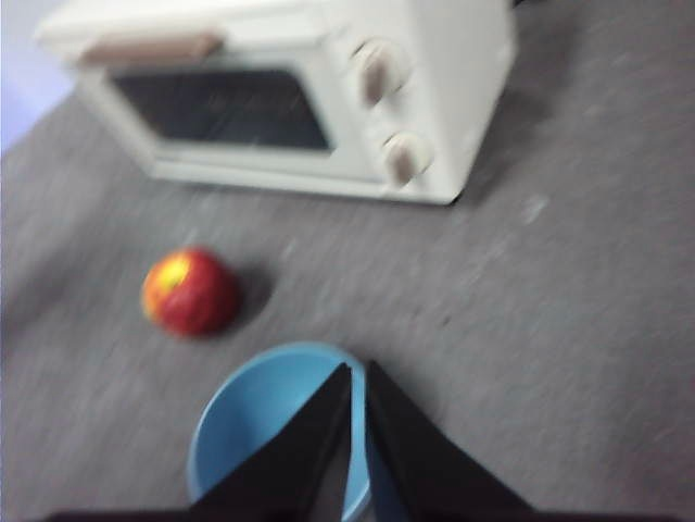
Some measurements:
Measured in 3D, the distance from the apple near (191, 296) to the bowl near (262, 396) is 3.9 inches.
A grasp on the apple requires a jaw opening of about 2.9 inches.
